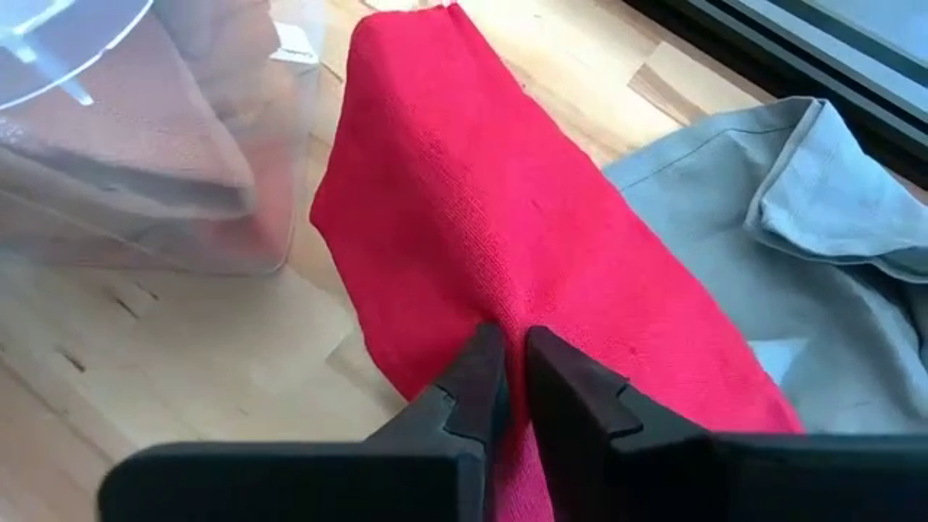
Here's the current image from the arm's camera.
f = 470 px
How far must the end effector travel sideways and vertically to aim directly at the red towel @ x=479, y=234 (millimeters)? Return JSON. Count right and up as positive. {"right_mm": -8, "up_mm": 23}
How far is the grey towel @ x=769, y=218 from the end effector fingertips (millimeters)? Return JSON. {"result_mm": 163}
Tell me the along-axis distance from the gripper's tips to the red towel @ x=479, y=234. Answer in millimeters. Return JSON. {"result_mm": 13}
